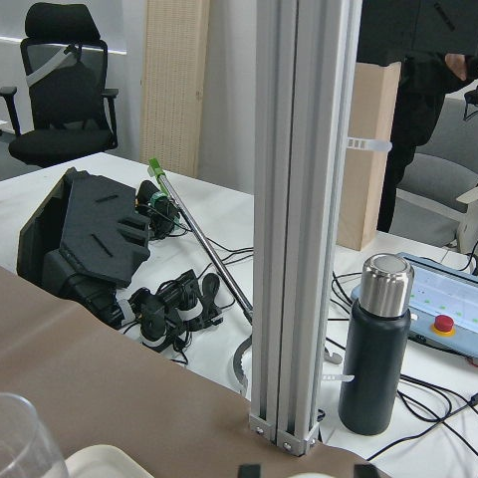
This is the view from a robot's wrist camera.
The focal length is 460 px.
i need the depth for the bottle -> Approximately 527 mm.
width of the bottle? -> It's about 66 mm across.
